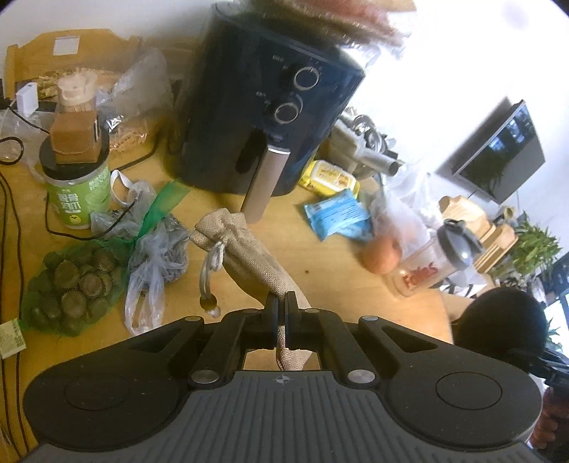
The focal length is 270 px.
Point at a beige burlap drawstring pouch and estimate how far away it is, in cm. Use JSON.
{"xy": [222, 233], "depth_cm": 14.5}
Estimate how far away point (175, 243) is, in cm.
32.8
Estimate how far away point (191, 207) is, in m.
0.386
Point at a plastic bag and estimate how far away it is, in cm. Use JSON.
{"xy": [159, 259], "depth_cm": 29.3}
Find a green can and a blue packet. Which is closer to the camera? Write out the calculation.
Green can: at (78, 188), depth ~ 23.0 cm
Blue packet: at (340, 211), depth ~ 48.6 cm
Depths: 23.0 < 48.6
Answer: green can
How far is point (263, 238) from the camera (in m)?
0.417
